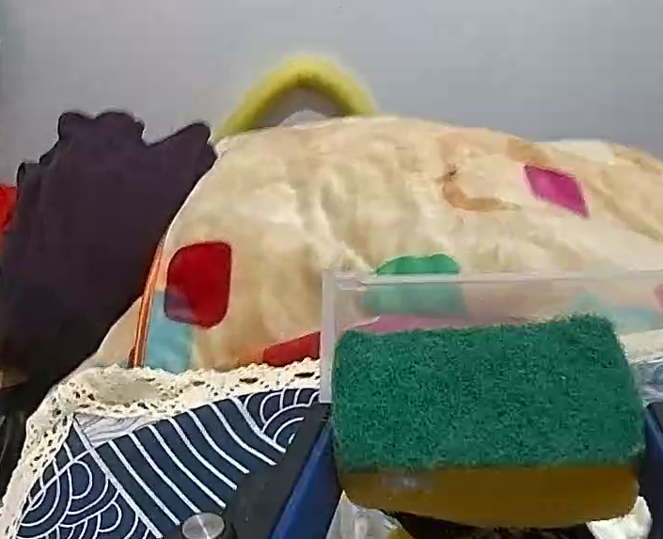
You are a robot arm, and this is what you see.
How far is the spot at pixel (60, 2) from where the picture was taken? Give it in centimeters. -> I'd estimate 130.6 cm.
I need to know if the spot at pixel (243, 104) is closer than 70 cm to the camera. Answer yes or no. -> No.
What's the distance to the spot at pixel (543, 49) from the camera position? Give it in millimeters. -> About 1381 mm.
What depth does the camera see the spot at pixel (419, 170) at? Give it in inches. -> 27.3 in or so.
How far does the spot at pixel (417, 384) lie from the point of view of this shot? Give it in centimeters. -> Approximately 11.1 cm.
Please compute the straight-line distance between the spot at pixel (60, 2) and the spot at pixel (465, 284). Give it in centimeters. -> It comes to 150.8 cm.
